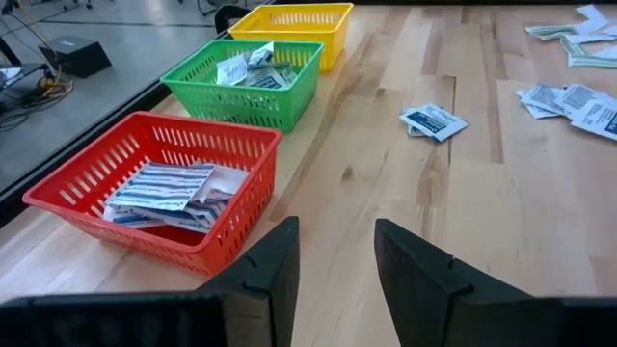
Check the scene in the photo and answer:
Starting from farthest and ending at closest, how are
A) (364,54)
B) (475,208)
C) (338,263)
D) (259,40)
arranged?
(364,54) → (259,40) → (475,208) → (338,263)

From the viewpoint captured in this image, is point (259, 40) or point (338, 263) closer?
point (338, 263)

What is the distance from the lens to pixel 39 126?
2.123 m

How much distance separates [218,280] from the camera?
0.064m

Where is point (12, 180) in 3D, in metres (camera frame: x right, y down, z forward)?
(-0.278, 0.004, 0.287)

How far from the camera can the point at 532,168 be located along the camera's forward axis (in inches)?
10.25

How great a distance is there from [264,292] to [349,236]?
17.7cm

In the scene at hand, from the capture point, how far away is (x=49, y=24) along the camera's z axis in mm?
3756

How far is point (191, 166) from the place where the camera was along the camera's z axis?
0.882 feet

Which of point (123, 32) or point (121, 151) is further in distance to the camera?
point (123, 32)

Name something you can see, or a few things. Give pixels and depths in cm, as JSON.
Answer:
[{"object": "lone packet", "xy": [434, 121], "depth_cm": 31.2}, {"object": "red basket", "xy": [159, 188], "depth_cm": 23.9}, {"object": "green basket", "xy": [249, 78], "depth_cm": 33.0}]

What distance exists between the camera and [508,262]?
203mm

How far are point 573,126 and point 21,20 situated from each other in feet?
16.310

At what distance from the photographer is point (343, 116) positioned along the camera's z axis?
1.128ft

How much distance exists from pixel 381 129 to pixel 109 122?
0.305 meters

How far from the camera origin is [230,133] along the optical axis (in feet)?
0.830

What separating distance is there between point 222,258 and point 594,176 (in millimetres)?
292

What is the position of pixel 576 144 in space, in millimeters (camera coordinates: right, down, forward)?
(237, -29, 275)
